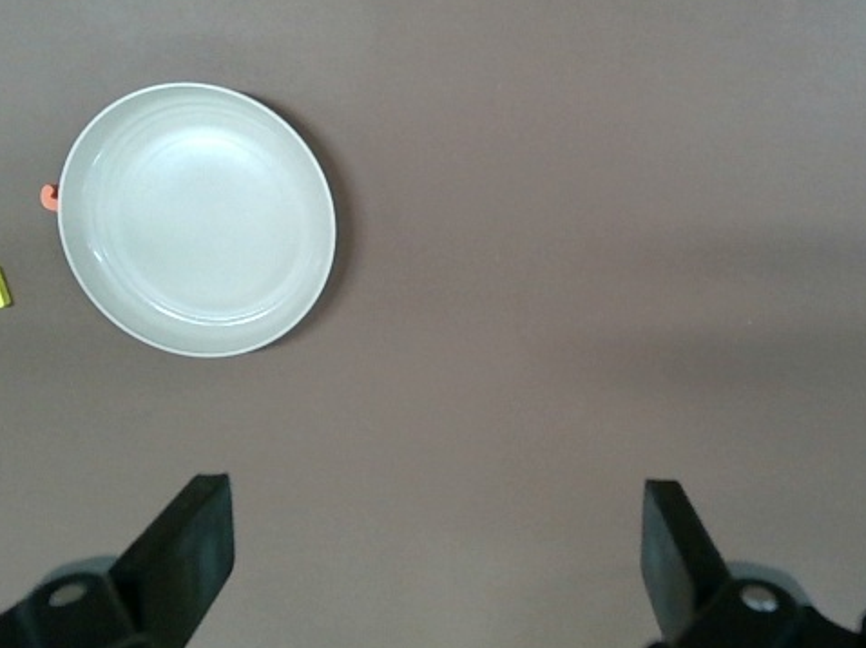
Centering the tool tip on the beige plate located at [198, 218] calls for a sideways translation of 201 millimetres left.
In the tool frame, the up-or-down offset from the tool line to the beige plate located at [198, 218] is 35 millimetres up.
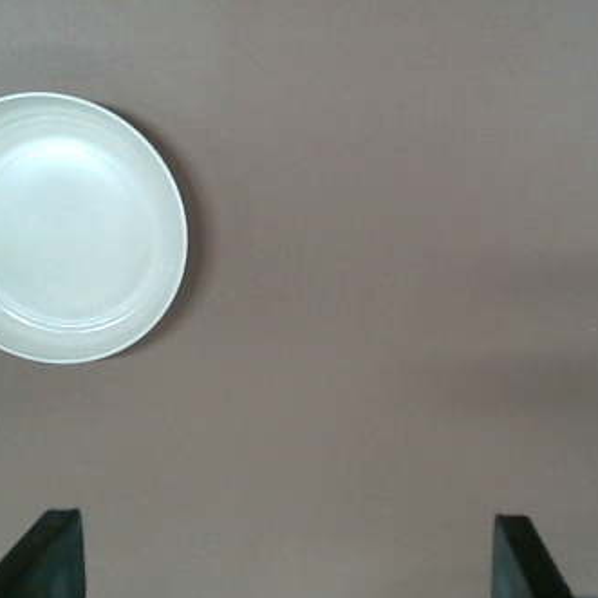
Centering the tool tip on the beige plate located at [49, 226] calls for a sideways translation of 204 millimetres left.
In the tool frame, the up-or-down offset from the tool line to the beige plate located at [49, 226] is 54 millimetres up.
